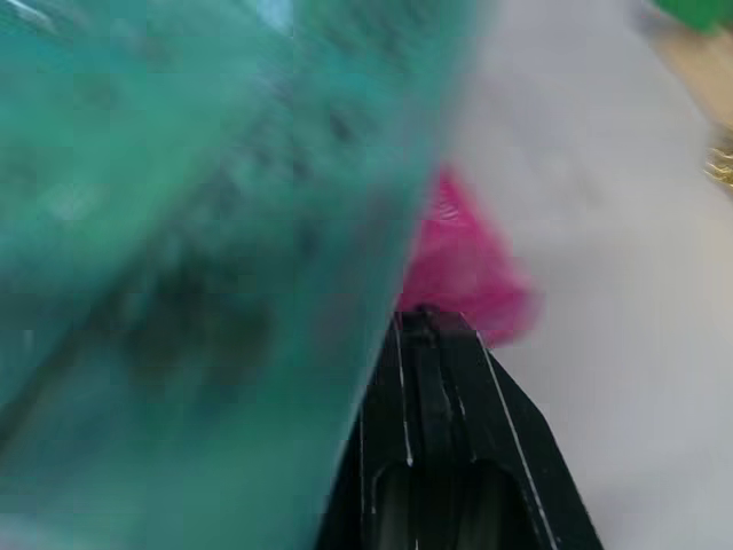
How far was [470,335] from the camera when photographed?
0.246ft

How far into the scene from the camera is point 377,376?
6.6 centimetres

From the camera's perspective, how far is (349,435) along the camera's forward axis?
6.1 centimetres

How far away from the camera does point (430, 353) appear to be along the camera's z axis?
0.230 ft

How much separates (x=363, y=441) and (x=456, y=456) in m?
0.01

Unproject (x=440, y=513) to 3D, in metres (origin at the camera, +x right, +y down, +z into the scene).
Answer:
(0.011, 0.032, 0.060)

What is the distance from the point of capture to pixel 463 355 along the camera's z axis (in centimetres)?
6.9

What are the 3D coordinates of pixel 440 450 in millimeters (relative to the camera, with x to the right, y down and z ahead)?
(10, 23, 57)

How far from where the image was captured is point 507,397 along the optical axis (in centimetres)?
6.6

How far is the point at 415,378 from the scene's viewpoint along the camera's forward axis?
66mm

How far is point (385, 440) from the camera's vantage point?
5.8cm

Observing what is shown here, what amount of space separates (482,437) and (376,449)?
1.4cm

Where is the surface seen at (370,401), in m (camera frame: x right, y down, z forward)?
(0.001, 0.018, 0.062)

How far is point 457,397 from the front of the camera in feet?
0.20
